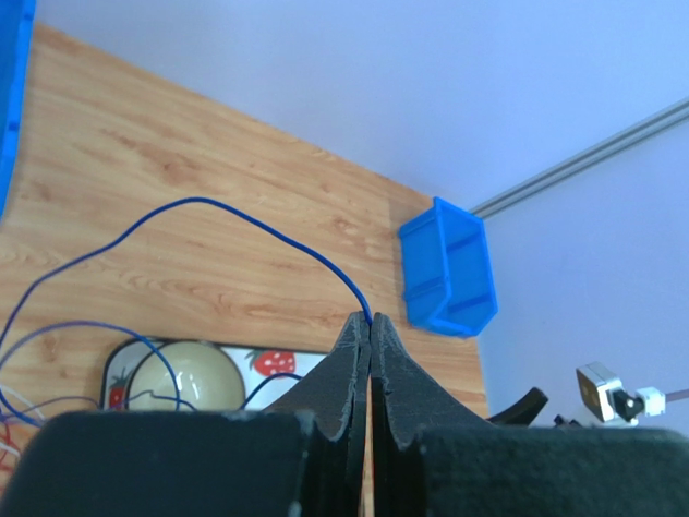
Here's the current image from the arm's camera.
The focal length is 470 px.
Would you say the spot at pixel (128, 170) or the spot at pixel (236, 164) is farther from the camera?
The spot at pixel (236, 164) sits farther back.
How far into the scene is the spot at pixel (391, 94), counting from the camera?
It's about 78.2 centimetres away.
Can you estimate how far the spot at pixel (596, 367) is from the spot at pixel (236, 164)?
Around 58.3 centimetres, point to point.
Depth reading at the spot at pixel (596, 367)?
It's about 42.4 centimetres away.
